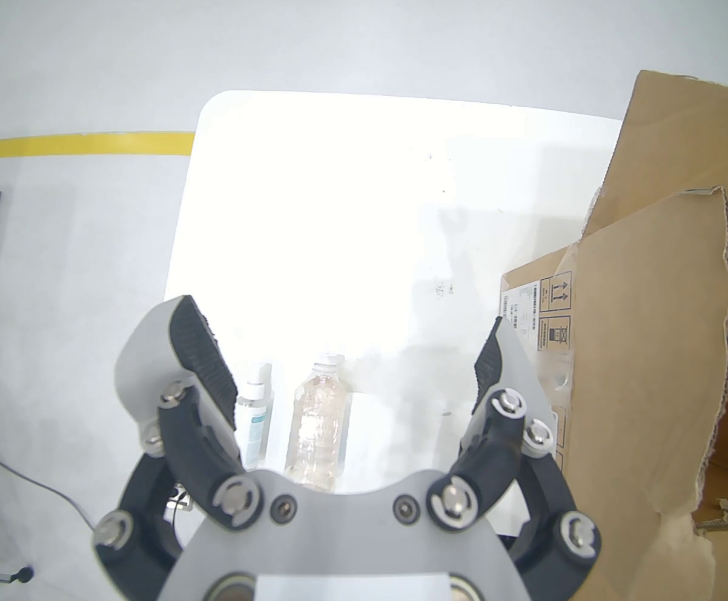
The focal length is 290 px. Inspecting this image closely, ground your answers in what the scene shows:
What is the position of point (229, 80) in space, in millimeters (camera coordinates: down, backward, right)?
(-891, -1115, -545)

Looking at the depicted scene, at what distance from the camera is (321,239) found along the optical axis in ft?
1.378

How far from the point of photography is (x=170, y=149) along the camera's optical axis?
1.108 m

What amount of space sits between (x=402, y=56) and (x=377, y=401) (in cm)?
128.8

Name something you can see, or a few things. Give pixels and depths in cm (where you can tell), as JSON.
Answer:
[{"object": "clear water bottle", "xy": [315, 431]}, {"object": "small white bottle", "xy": [255, 415], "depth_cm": 36.8}]

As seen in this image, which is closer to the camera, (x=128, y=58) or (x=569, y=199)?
(x=569, y=199)

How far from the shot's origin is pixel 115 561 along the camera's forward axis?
0.190ft

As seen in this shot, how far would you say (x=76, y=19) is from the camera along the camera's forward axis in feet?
3.861

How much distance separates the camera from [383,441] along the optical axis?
38.7 centimetres

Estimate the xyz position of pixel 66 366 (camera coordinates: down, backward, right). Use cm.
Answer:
(26.4, -104.0, -120.0)

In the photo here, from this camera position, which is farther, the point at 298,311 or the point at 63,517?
the point at 63,517

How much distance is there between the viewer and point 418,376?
39.4 centimetres

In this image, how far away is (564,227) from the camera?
0.404 metres

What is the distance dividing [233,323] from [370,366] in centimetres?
20.9

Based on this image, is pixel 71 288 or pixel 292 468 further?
pixel 71 288

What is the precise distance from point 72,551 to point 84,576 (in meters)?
0.111

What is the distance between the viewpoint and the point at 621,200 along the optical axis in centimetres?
21.4

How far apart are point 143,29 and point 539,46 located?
5.547 ft
